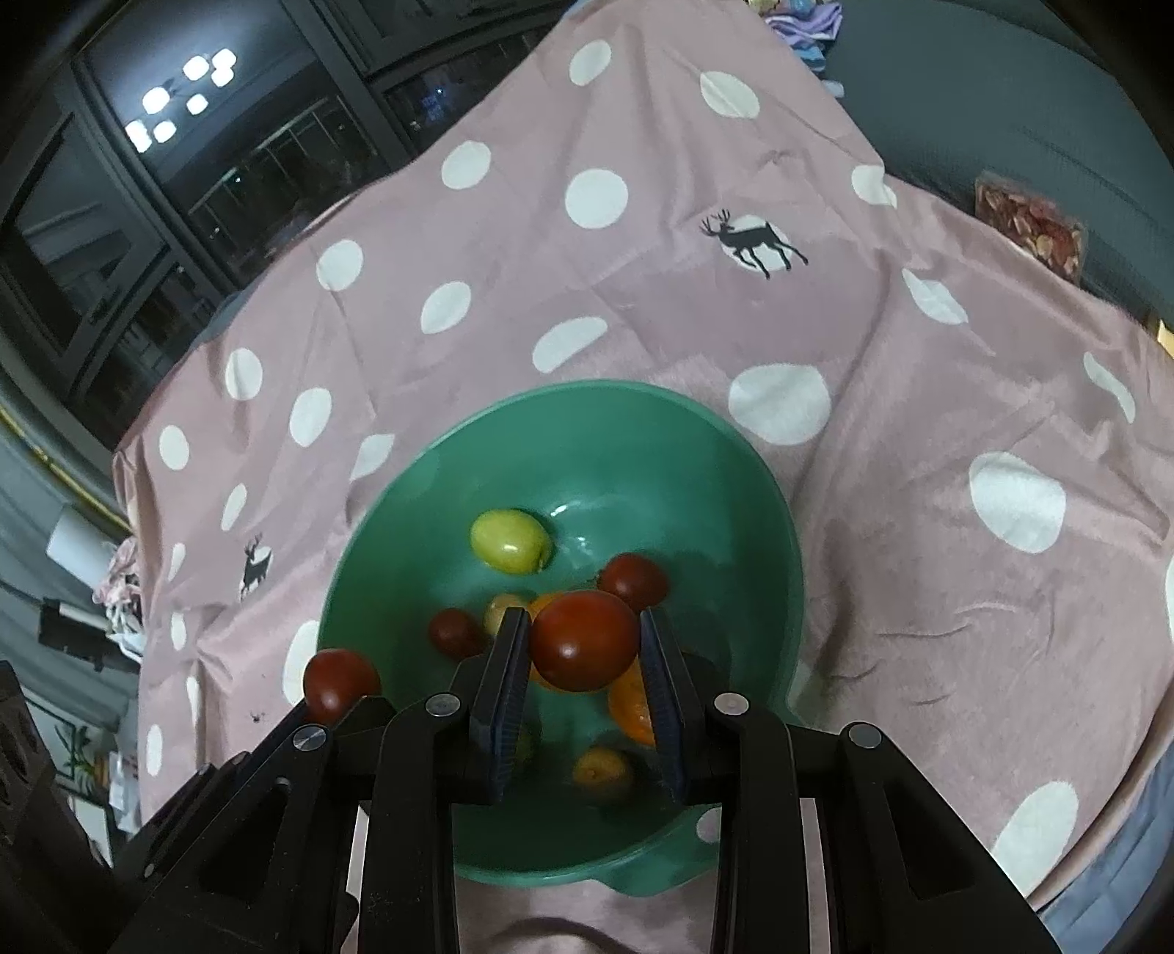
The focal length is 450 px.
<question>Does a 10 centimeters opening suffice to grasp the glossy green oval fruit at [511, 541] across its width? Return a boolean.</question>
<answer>true</answer>
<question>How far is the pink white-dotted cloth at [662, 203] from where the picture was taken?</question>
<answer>approx. 14.4 inches</answer>
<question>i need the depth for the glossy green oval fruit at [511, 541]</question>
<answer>approx. 9.2 inches</answer>
